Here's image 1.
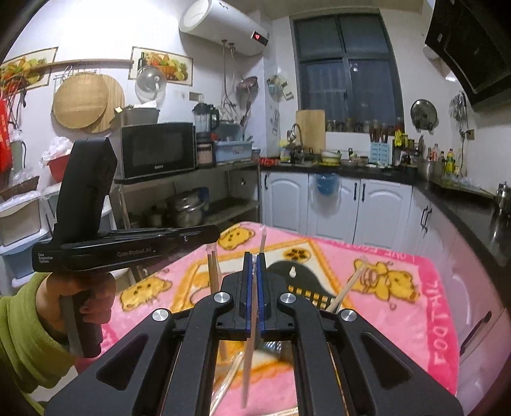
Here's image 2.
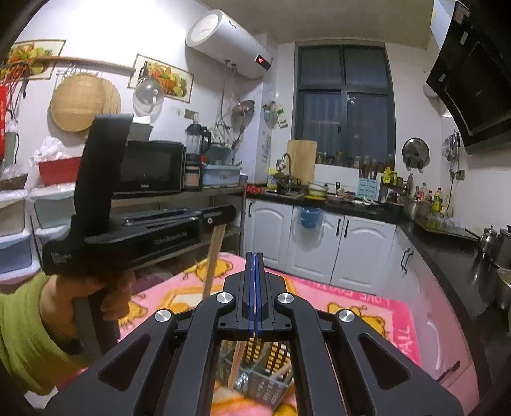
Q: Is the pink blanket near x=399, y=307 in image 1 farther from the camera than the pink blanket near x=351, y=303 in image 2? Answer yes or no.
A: No
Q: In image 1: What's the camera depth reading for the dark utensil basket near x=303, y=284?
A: 284 mm
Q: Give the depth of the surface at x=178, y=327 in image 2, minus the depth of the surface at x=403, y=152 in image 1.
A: -1242 mm
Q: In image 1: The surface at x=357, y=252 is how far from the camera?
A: 576 mm
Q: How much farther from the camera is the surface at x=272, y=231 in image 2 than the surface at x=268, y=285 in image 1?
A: 1532 mm
